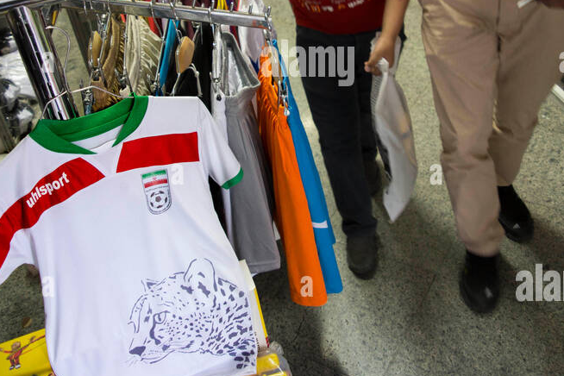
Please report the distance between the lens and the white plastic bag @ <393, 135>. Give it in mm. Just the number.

1480

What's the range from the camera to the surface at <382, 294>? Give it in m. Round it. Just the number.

1.77

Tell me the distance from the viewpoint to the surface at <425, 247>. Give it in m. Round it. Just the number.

1.89

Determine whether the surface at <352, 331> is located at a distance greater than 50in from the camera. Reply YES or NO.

YES

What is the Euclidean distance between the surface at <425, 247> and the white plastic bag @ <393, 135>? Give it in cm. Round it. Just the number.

53

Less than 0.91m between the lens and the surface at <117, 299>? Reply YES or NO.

NO

